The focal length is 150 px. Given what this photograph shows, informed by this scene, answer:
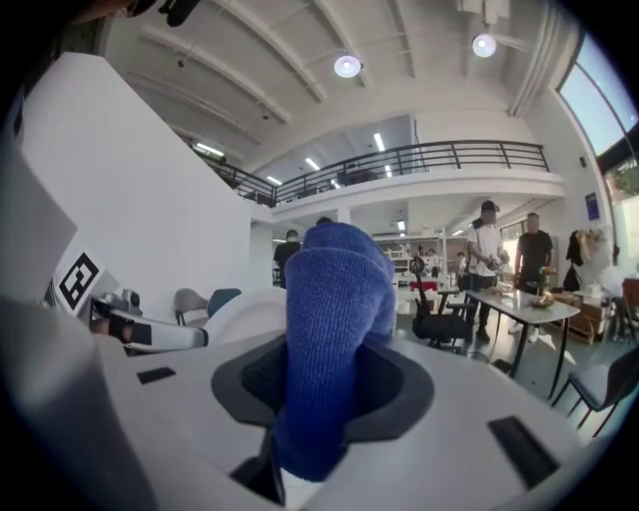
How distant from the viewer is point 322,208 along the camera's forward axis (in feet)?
11.328

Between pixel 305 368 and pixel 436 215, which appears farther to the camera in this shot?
pixel 436 215

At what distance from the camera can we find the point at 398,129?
3713mm

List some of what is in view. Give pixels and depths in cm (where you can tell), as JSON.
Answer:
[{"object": "cloth", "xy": [333, 318], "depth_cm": 8.3}, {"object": "plate", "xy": [241, 314]}]

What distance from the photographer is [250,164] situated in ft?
17.393

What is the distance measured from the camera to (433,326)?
1.118 meters

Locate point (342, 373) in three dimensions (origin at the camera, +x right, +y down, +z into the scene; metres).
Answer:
(0.013, 0.076, 0.082)

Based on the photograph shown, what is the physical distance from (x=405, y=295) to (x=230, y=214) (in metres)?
3.571

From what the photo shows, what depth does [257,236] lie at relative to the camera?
5.372m

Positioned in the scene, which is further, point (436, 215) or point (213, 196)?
point (436, 215)

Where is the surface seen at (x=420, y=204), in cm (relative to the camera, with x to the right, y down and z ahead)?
(210.8, -111.1, 281.1)

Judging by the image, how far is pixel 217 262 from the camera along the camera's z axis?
1775 millimetres

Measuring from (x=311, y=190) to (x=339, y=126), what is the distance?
2015 mm

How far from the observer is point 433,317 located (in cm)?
122.4

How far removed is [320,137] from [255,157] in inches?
119.67

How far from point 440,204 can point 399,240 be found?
50.20 inches

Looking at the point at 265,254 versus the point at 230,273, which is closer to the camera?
the point at 230,273

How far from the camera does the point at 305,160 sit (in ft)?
18.433
